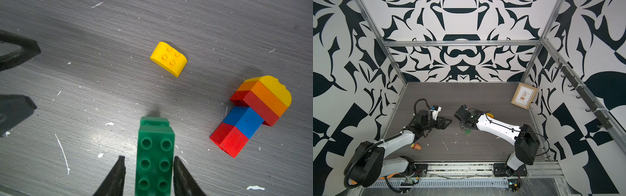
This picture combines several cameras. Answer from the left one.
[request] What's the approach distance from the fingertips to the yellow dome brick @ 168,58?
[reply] About 13.3cm.
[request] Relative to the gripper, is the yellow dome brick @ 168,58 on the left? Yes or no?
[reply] no
